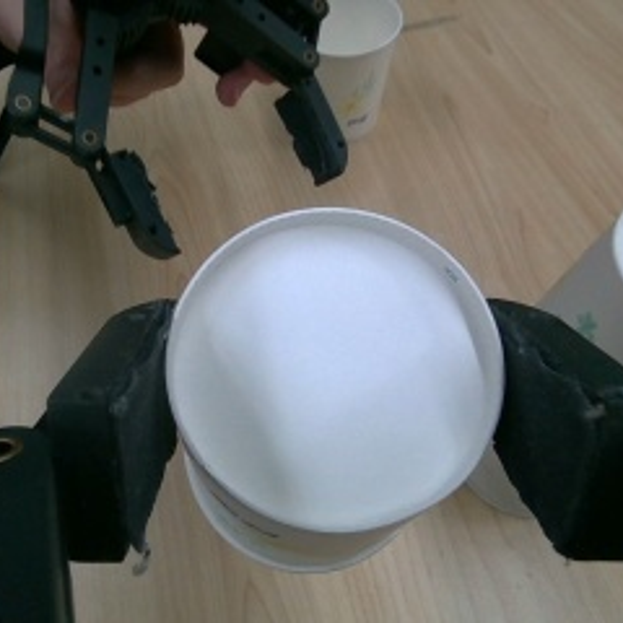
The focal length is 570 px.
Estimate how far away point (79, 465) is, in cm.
7.0
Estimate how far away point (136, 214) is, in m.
0.191
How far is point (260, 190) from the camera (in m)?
0.395
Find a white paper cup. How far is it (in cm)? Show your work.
Location: (333, 372)
Opposite edges: (223, 245), (423, 511)
Size in the image = sqrt((423 - 223)**2 + (511 - 245)**2) = 333 px
Actual size ~ 5.2 cm
Depth = focal length * actual size / size in the image = 570 * 5.2 / 333 = 8.9 cm
